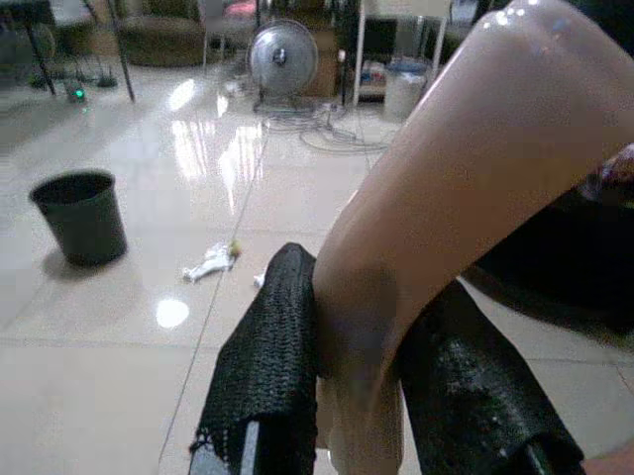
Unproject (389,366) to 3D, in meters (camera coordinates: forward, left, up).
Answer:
(0.073, -0.013, -0.024)

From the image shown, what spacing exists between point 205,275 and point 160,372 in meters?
0.33

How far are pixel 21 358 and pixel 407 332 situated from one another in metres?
1.15

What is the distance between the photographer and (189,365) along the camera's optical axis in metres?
0.93

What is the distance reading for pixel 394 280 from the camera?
2.58 inches

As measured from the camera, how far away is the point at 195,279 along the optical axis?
1172 millimetres

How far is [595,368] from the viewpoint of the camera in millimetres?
965

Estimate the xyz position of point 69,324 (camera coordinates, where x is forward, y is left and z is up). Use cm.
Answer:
(102.3, 62.6, -22.5)

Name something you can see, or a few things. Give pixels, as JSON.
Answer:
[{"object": "fan", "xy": [282, 58]}]

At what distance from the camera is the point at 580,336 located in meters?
1.04

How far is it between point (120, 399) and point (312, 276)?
0.96 m

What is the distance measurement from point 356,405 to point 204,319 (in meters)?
1.03

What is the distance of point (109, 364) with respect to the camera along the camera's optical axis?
928mm

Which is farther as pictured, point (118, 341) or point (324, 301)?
point (118, 341)

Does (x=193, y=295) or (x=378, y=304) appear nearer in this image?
(x=378, y=304)

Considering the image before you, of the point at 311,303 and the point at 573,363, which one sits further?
the point at 573,363

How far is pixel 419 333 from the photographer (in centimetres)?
6.5

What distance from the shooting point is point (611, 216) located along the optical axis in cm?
85.8
